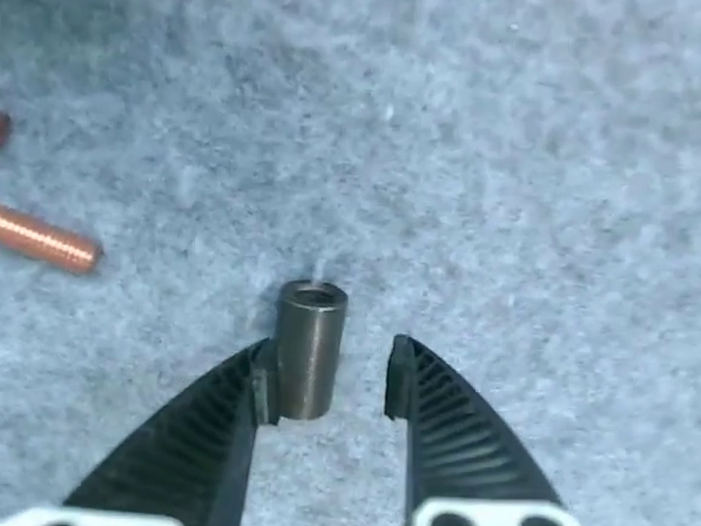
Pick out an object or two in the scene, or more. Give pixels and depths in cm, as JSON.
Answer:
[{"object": "sleeve", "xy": [309, 349], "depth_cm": 13.3}]

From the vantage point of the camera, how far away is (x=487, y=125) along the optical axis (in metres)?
0.138

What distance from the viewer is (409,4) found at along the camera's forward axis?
0.130 m

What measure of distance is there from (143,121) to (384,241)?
0.070 metres

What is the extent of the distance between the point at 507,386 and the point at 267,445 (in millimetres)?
76

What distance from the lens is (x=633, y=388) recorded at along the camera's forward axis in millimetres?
163

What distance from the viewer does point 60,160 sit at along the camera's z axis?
0.140 m

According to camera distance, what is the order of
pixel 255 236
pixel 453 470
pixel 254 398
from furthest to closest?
1. pixel 255 236
2. pixel 254 398
3. pixel 453 470

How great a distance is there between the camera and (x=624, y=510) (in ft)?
0.580

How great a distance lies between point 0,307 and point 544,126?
0.159m

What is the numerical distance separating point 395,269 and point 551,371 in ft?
0.190

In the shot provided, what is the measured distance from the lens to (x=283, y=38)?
0.132 meters

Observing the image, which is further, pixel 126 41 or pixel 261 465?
pixel 261 465

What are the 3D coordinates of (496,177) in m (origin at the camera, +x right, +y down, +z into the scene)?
(0.039, -0.023, 0.142)

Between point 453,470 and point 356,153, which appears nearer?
point 453,470

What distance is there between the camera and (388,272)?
0.492ft

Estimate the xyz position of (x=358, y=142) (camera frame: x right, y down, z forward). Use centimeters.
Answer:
(0.2, -3.2, 13.9)

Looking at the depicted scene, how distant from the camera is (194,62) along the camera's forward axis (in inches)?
5.25
